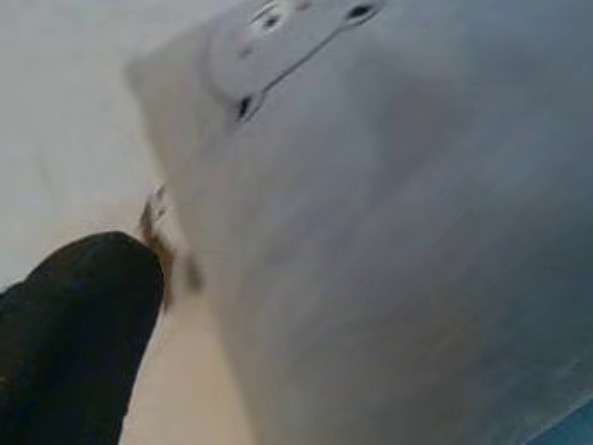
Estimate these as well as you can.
estimated 3D distance, the surface at x=466, y=11 to the surface at x=359, y=152 ... 55 millimeters.
the surface at x=367, y=14 to the surface at x=72, y=129 straight line ... 325 millimeters.
the surface at x=418, y=275 depth estimate ... 186 millimeters.
depth to the surface at x=367, y=14 ... 234 millimeters.
depth at the surface at x=466, y=11 ... 212 millimeters.
